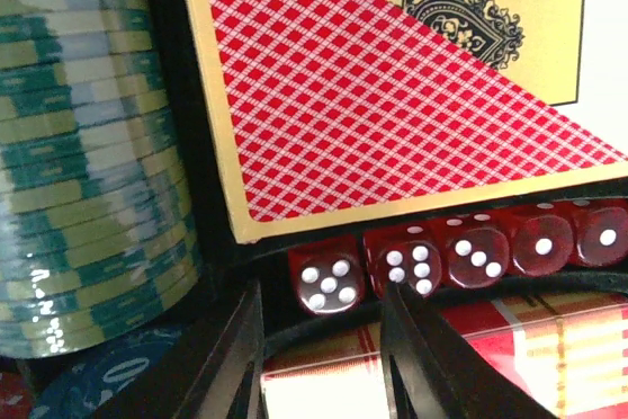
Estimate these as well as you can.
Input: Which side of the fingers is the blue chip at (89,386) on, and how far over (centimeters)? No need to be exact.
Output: 5 left
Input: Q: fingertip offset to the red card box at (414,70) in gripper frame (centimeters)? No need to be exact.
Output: 2 right, then 5 up, then 1 forward
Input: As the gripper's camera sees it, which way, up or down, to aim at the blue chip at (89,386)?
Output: down
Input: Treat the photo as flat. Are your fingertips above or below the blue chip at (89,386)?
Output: above
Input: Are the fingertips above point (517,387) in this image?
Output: yes
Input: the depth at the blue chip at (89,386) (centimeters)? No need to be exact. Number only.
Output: 9
